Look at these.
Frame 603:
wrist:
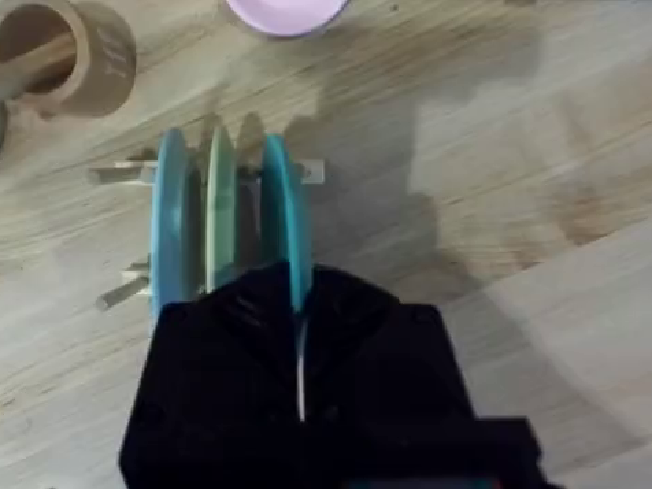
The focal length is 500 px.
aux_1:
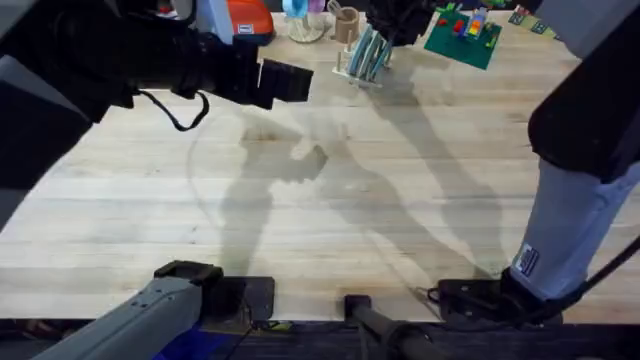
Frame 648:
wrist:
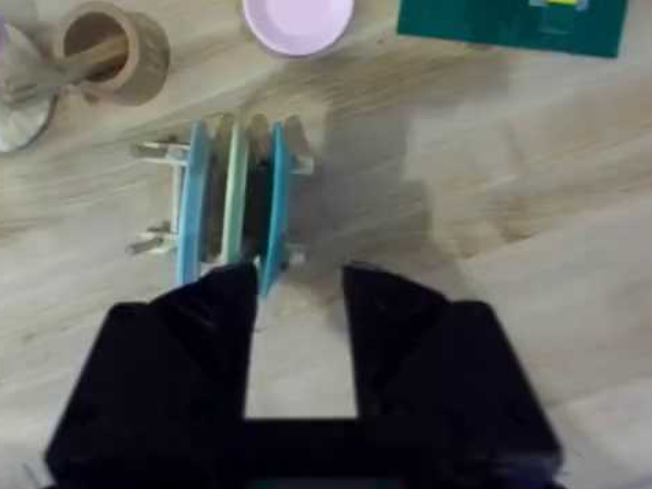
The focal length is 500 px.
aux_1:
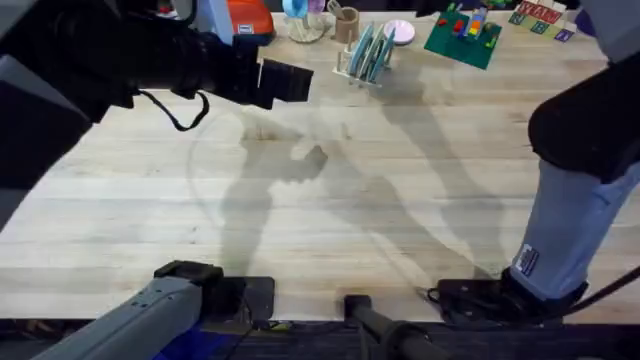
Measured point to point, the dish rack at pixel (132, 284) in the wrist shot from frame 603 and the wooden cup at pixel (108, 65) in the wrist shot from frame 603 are 12.4 centimetres apart.
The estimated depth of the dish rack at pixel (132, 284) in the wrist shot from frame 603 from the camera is 28.9 centimetres.
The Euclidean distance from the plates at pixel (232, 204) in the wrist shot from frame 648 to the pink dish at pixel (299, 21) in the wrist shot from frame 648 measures 17.1 centimetres.
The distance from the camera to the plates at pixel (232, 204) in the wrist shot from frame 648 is 27.3 centimetres.
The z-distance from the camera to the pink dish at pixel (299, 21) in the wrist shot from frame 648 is 36.3 centimetres.
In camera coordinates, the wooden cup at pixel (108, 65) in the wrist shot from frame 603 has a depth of 26.5 centimetres.
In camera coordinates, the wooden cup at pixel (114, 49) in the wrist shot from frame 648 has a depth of 32.7 centimetres.
